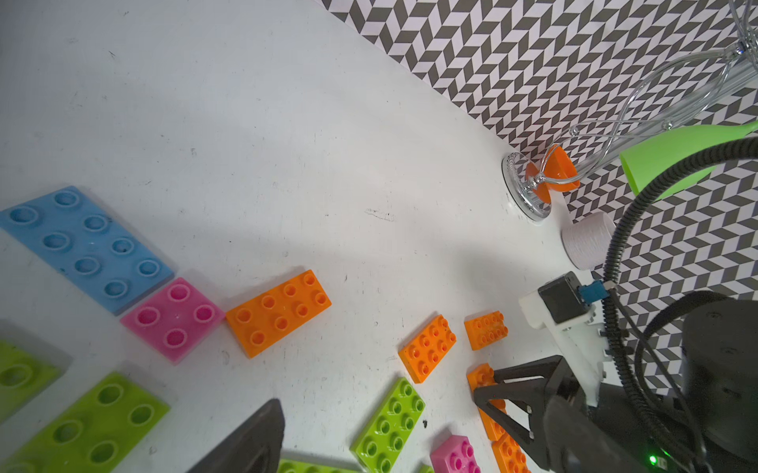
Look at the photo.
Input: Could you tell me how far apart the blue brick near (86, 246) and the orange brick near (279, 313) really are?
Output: 10.5 cm
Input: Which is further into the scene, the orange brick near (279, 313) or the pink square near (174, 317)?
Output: the orange brick
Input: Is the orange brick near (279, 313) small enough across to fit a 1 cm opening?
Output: nope
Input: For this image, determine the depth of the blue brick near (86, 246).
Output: 14.2 cm
